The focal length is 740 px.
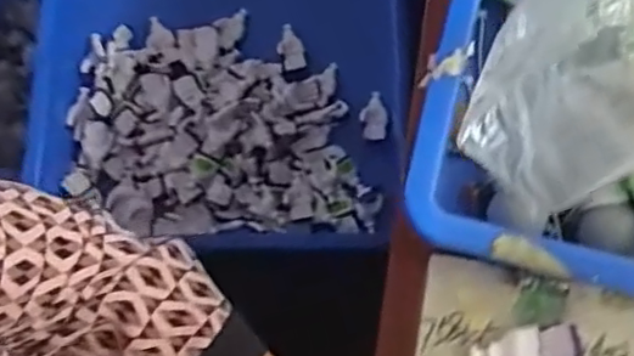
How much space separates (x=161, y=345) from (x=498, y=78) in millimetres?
215

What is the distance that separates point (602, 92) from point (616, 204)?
0.105m

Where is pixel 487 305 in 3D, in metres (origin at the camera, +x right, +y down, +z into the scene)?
(0.092, 0.069, 0.393)

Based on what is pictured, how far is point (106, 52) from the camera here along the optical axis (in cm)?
80.2

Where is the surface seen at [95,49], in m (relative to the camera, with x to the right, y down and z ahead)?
(-0.236, -0.138, 0.801)

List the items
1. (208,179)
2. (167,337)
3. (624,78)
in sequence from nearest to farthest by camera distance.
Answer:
(624,78) → (167,337) → (208,179)

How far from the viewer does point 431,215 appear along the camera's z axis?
0.386m

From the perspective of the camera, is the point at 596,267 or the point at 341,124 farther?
the point at 341,124

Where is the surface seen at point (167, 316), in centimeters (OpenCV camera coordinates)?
(-7.6, 7.1, 38.1)

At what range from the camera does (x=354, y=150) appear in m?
0.780

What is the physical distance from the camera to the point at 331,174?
76.8 cm

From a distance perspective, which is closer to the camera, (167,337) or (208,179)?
(167,337)

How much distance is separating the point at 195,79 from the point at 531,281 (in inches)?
19.20

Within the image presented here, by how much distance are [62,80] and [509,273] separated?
24.23 inches

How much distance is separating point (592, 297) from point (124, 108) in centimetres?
54.6

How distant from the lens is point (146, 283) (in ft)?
1.261

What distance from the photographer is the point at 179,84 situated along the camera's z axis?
781 mm

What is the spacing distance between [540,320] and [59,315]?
0.796 feet

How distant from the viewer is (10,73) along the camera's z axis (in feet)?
2.957

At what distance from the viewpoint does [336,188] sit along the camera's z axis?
30.11 inches

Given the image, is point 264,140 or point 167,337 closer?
point 167,337

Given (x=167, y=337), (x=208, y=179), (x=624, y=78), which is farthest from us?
(x=208, y=179)

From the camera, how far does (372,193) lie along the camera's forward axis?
76.0 centimetres
